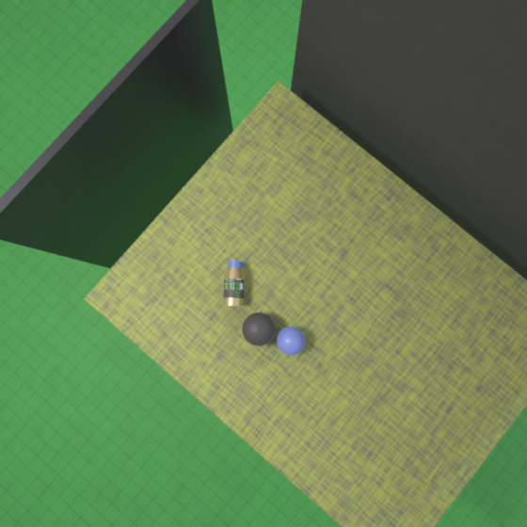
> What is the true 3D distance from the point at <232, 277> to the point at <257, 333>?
About 4.8 inches.
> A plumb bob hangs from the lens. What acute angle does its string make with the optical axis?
About 6°.
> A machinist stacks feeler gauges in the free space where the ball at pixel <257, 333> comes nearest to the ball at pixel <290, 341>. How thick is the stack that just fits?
About 0.3 inches.
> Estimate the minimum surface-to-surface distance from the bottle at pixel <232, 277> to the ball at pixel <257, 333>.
About 0.9 inches.
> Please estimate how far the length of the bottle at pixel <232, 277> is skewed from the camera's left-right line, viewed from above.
About 88°.
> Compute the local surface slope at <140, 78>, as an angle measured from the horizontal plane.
About 90°.
